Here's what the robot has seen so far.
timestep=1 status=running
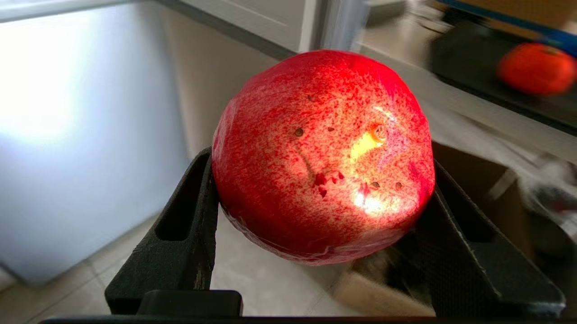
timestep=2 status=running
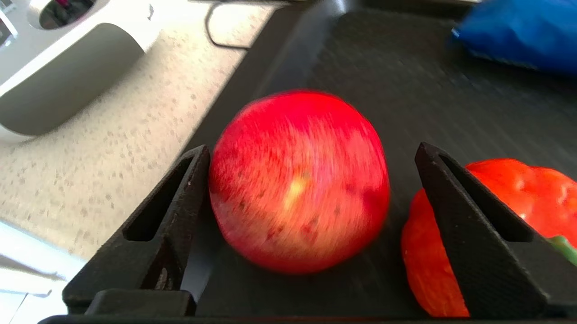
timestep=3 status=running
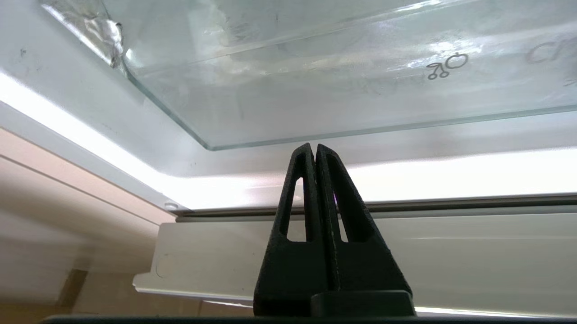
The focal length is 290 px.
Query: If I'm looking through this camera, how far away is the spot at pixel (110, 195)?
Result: Around 32.3 cm
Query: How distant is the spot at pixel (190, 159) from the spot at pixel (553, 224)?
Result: Around 23.9 cm
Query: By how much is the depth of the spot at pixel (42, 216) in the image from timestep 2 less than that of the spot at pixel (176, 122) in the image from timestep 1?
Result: 81.5 cm
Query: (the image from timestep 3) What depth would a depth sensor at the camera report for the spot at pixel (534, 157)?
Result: Around 14.9 cm
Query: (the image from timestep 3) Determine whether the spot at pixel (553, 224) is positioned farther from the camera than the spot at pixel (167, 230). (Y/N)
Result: N
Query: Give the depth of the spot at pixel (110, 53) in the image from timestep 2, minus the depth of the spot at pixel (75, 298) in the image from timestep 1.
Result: -73.0 cm
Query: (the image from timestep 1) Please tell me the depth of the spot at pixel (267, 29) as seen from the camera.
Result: Around 49.2 cm
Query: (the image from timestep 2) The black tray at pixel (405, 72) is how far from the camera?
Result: Around 21.6 cm
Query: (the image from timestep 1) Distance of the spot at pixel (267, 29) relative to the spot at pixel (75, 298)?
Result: Around 106.5 cm
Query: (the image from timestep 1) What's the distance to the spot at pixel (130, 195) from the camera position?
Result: Around 102.1 cm
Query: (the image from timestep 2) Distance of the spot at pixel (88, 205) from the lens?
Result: Around 19.3 cm
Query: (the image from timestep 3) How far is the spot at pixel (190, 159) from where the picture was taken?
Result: Around 22.1 cm
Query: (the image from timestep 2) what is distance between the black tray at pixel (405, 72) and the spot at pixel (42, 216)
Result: Around 27.3 cm
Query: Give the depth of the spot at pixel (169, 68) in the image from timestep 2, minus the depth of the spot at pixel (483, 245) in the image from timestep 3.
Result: 7.9 cm
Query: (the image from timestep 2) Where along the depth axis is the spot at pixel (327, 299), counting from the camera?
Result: Around 15.2 cm
